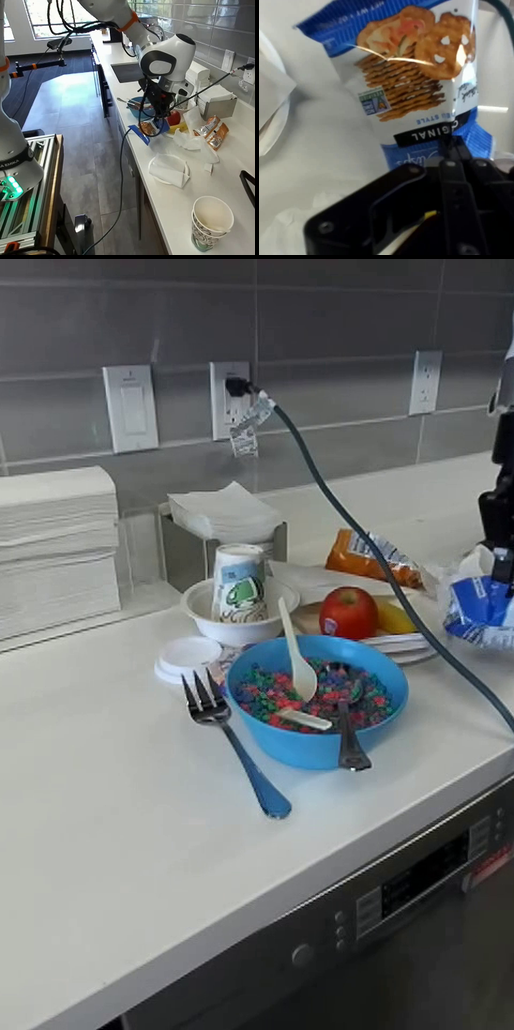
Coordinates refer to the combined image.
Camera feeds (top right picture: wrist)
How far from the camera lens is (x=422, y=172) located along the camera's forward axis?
4.73 inches

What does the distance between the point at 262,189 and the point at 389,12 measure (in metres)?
0.22

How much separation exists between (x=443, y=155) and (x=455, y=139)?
0.02m

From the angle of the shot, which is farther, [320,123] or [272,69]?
[320,123]

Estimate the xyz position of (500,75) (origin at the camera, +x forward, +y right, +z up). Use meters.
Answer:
(0.287, 0.130, 0.059)

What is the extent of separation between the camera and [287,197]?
270mm

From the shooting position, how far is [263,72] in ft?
0.75

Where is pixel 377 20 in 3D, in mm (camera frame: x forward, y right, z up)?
(132, -4, 54)

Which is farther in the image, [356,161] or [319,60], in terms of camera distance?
[356,161]

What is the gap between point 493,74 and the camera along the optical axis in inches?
11.23

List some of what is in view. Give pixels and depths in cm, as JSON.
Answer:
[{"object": "packet", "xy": [405, 85], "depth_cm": 14.2}]

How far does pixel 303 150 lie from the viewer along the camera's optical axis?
0.864ft

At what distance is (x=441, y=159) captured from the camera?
0.463 feet

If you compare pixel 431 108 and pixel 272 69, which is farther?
pixel 272 69

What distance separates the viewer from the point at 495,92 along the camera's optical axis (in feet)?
0.95

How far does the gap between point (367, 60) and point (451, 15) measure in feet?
0.16

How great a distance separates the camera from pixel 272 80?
233 mm
